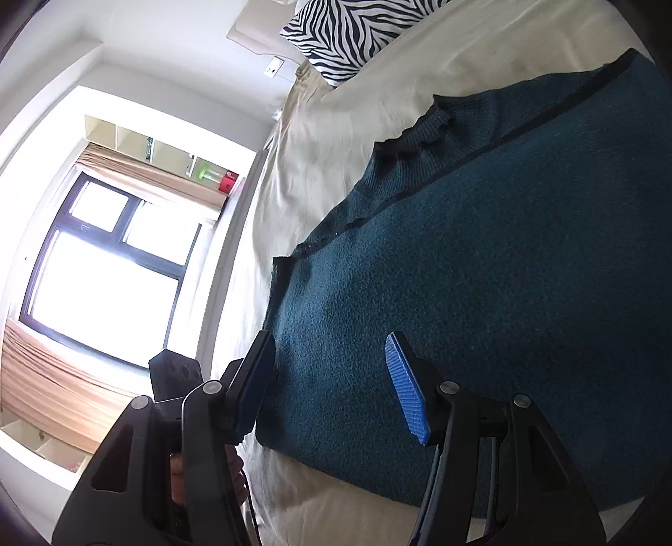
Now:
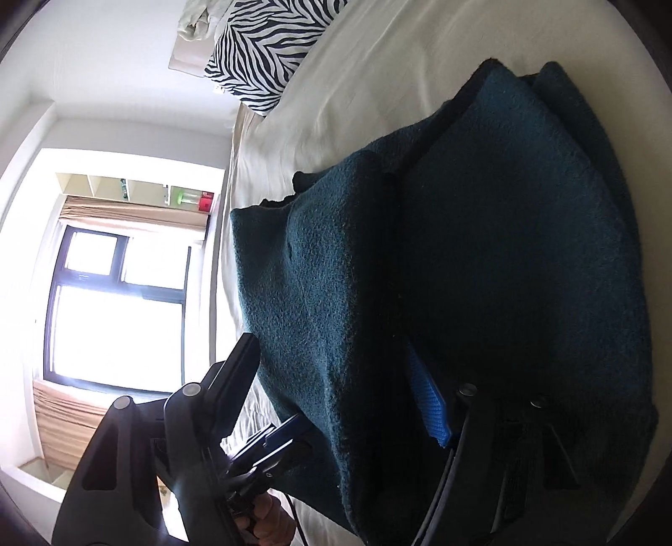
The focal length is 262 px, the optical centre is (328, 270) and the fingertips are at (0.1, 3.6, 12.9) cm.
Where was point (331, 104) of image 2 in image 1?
[464, 56]
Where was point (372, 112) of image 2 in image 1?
[525, 64]
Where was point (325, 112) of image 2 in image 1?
[456, 61]
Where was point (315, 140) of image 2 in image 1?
[448, 79]
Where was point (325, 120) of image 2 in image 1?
[458, 66]
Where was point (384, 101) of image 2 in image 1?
[536, 58]
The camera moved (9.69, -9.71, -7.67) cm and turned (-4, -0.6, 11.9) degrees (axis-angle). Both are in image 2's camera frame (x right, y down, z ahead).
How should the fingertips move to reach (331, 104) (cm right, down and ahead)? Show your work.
Same point in image 1: (464, 56)
Lens distortion: too large to triangulate
Estimated depth ≈ 25.1 cm
Right of the camera ≈ 0.3 cm
Down from the camera ≈ -18.6 cm
From the fingertips = (right, down, depth) - fingertips = (0.3, -18.6, 25.1) - (0.1, 3.6, 12.9) = (0.2, -22.2, 12.2) cm
Would closing now pinch that exact spot? no
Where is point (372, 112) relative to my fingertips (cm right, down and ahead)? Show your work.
Same point in image 1: (525, 64)
Lens distortion: too large to triangulate
Estimated depth ≈ 18.6 cm
Right of the camera ≈ 3.6 cm
Down from the camera ≈ -13.0 cm
From the fingertips = (right, down, depth) - fingertips = (3.6, -13.0, 18.6) - (0.1, 3.6, 12.9) = (3.5, -16.6, 5.7) cm
Would closing now pinch that exact spot? no
